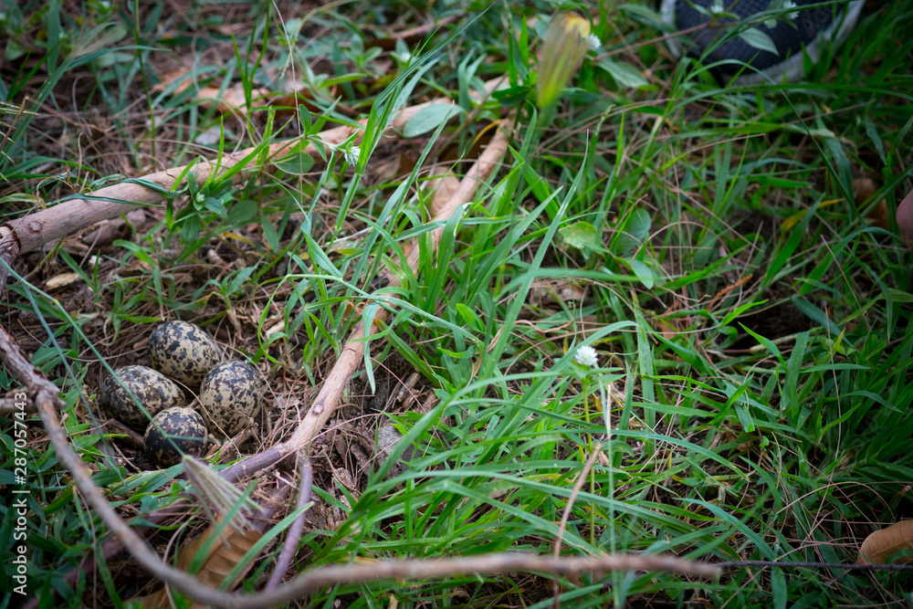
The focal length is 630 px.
- 0.08 meters: is the speckled bird egg at <143, 393> wider than that? Write 1 for yes and 0 for no.
- 0
- Which of the broad green leaf at <429, 119> and the speckled bird egg at <143, 393> is at the greater distance from the camera?
- The broad green leaf.
- Measure longest side of the broad green leaf at <429, 119>. Measure in m.
- Maybe 0.039 meters.
- Tell me if the broad green leaf at <429, 119> would slide into a 0.03 meters opening without touching the sides. Write 1 for yes and 0 for no.
- 1
- How far does the thin branch at <293, 529> lie from the point of view of this shot (m)?
- 0.251 meters from the camera.
